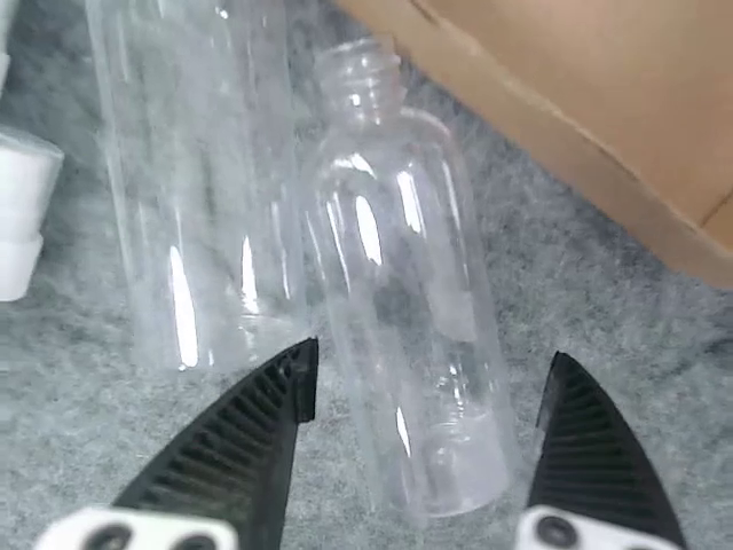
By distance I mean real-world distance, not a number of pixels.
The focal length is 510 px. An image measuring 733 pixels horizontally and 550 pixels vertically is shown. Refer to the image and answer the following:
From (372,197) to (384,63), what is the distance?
0.036 metres

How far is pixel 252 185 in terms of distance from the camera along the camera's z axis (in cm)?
14.8

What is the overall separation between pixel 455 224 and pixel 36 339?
0.131 meters

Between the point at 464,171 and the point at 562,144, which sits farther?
the point at 464,171

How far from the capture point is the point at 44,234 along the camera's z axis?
0.494 ft

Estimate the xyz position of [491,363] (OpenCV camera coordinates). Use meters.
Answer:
(0.035, 0.027, 0.157)

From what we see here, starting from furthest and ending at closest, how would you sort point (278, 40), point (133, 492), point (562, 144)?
1. point (278, 40)
2. point (562, 144)
3. point (133, 492)

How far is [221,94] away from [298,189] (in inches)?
1.29

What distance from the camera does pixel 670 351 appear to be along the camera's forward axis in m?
0.155

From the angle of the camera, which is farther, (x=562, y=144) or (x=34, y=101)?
(x=34, y=101)

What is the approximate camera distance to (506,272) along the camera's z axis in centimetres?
15.2

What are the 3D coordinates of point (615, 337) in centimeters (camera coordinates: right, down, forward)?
(7.1, 1.8, 15.5)

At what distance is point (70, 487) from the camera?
6.62 inches

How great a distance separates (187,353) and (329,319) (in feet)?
0.148

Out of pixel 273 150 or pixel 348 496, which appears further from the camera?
pixel 348 496

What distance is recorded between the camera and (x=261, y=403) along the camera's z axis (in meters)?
0.104

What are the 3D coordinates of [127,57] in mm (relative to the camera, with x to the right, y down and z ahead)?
(-68, -59, 141)

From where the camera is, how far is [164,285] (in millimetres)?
154

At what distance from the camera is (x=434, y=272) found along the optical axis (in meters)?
0.151

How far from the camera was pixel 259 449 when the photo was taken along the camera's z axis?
9.3 cm

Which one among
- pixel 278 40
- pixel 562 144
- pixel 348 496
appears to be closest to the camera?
pixel 562 144

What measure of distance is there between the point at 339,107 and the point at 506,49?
0.048 metres

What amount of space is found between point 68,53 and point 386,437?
0.143 m
